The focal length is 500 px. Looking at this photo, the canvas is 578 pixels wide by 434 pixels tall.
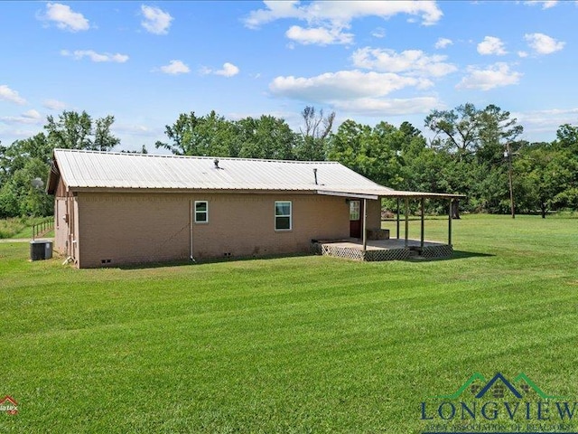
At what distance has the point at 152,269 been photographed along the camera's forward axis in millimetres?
13625

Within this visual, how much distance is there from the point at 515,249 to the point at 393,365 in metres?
14.5

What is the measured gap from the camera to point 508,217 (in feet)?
144

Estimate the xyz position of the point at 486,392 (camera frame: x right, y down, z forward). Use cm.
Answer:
(209, 186, 528)

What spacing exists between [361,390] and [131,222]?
11.2 metres

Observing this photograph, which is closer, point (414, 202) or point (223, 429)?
point (223, 429)

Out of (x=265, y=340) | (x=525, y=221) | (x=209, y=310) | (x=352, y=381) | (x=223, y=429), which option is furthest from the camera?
(x=525, y=221)

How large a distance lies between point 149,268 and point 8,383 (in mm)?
8519

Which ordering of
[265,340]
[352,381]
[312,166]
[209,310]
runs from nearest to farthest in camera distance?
[352,381]
[265,340]
[209,310]
[312,166]

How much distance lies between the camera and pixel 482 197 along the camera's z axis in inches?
1901

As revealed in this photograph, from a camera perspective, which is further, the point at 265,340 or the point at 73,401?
the point at 265,340

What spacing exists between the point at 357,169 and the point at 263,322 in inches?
1409

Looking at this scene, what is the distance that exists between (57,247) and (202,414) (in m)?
16.4

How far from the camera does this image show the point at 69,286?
10.9 meters

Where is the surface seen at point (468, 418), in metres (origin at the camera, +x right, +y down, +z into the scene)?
(1.71, 1.92, 4.76)

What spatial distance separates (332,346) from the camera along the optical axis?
6672mm

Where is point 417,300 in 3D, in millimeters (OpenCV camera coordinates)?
(2473, 1605, 9562)

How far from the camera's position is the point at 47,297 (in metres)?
9.66

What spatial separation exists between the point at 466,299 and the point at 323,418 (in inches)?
233

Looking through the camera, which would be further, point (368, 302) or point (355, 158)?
point (355, 158)

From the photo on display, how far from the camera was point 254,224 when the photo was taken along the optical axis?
16906mm

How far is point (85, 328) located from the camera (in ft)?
24.5

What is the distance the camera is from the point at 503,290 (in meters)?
10.6
